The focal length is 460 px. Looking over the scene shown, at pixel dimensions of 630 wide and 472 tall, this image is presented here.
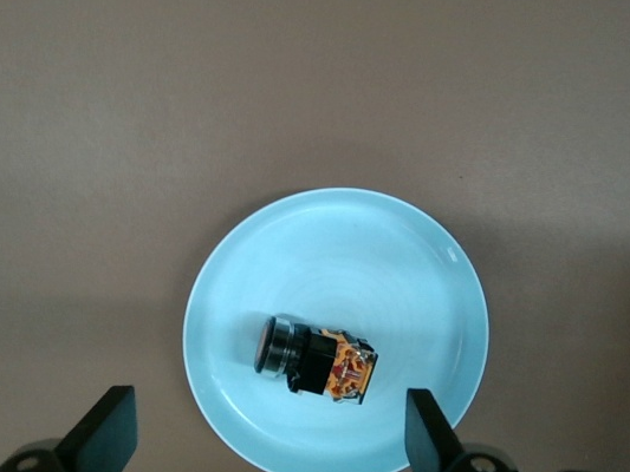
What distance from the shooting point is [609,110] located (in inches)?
11.87

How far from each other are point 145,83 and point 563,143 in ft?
0.871

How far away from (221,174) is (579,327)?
25.9 cm

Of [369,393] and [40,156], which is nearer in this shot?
[40,156]

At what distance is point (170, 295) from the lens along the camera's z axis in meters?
0.285

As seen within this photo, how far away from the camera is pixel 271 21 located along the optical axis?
0.902 ft

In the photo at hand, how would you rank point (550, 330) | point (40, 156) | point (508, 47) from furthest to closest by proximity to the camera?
point (550, 330), point (508, 47), point (40, 156)

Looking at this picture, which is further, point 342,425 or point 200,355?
point 342,425

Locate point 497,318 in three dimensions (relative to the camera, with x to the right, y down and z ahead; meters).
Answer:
(0.121, 0.055, 0.308)

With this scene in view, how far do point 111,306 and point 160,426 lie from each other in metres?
0.085

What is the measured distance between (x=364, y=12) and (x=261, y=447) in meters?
0.278

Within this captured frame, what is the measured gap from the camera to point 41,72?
264mm

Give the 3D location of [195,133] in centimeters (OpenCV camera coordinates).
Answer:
(-7.3, -6.2, 27.7)

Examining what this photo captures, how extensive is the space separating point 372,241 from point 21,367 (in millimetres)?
235

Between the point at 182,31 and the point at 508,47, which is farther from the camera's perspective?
the point at 508,47

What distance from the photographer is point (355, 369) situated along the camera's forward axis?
10.66 inches

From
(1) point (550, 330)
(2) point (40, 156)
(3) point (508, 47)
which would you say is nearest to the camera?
(2) point (40, 156)

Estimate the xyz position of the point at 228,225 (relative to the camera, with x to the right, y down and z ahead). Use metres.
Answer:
(-0.054, -0.006, 0.284)

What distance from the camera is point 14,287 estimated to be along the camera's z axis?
0.900 feet

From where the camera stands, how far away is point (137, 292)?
0.282 m

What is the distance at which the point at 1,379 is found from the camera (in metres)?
0.279

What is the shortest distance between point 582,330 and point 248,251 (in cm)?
23.1

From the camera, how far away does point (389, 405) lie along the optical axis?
0.991 feet
